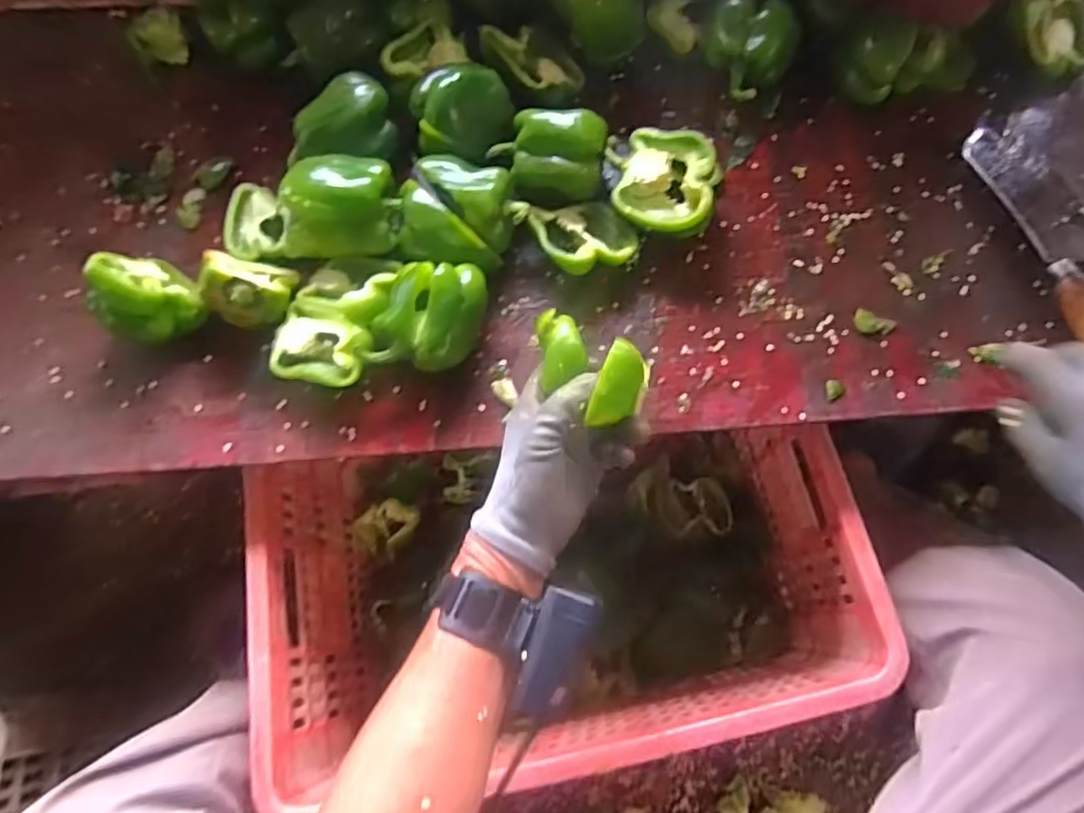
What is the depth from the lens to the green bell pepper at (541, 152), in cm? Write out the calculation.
Edges: (487, 155), (605, 155)
Real size across the view ≈ 10.5 cm
Size in pixels = 605 - 487 = 118 px
Focal length ≈ 660 px
Distance from the camera = focal length * real size / size in pixels = 660 * 10.5 / 118 = 58.7 cm
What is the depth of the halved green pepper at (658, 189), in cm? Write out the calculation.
Edges: (611, 182), (720, 182)
Real size across the view ≈ 9.2 cm
Size in pixels = 720 - 611 = 109 px
Distance from the camera = focal length * real size / size in pixels = 660 * 9.2 / 109 = 55.7 cm
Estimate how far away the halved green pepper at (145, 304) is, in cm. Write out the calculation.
Edges: (85, 292), (208, 311)
Real size across the view ≈ 10.2 cm
Size in pixels = sqrt((208 - 85)^2 + (311 - 292)^2) = 124 px
Distance from the camera = focal length * real size / size in pixels = 660 * 10.2 / 124 = 54.3 cm
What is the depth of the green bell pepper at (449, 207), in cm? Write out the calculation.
Edges: (399, 225), (514, 225)
Real size across the view ≈ 9.7 cm
Size in pixels = 514 - 399 = 115 px
Distance from the camera = focal length * real size / size in pixels = 660 * 9.7 / 115 = 55.7 cm
